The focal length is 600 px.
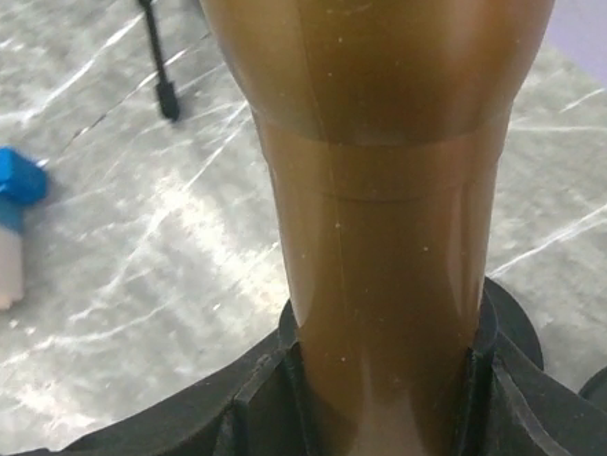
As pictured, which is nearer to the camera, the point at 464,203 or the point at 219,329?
the point at 464,203

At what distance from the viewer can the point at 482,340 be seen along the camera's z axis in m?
0.12

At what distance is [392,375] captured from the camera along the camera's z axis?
10.4 cm

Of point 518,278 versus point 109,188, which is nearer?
point 518,278

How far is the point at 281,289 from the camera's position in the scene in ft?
1.11

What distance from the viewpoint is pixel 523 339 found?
0.966 ft

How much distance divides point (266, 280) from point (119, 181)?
110 mm

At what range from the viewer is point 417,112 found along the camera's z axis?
0.232 ft

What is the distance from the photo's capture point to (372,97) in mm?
69

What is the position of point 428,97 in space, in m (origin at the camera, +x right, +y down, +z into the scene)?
(0.015, -0.015, 0.069)

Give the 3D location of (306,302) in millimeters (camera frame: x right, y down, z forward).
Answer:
(1, 12, 101)

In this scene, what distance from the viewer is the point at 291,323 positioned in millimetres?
138

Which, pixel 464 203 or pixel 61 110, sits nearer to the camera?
pixel 464 203

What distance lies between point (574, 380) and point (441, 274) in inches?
9.65

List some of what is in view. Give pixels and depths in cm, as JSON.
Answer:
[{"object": "gold microphone", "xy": [386, 204], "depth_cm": 8.1}]

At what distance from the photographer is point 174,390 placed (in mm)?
332

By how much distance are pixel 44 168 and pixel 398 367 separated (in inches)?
13.38

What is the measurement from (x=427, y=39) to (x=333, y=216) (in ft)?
0.10
